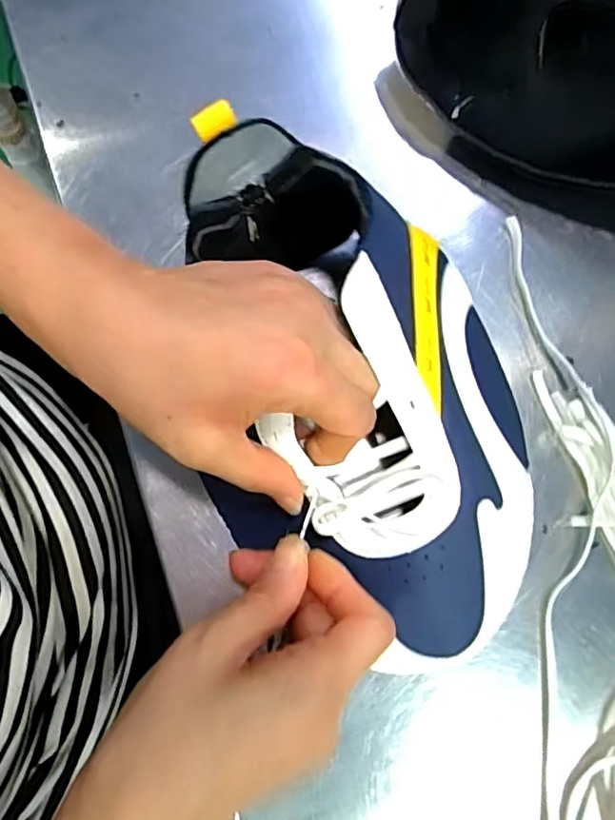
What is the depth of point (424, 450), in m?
0.231
